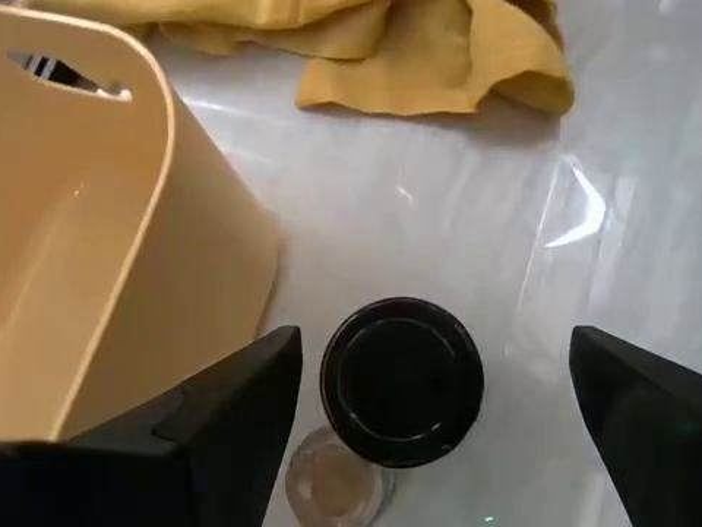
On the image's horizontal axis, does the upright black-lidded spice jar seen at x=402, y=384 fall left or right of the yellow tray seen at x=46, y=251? right
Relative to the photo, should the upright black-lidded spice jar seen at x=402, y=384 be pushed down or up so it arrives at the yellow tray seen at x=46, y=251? up
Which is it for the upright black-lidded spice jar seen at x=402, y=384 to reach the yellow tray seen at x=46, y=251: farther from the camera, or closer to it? farther
